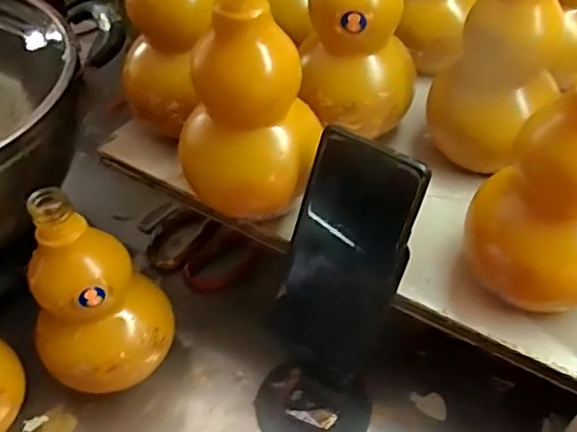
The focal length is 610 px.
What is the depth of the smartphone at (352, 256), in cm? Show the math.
Opposite edges: (387, 148), (318, 377)
Real size across the line of sight ~ 16.5 cm
Size in the image = sqrt((387 - 318)**2 + (377 - 148)**2) = 239 px
Distance from the camera = focal length * real size / size in the image = 610 * 16.5 / 239 = 42.1 cm
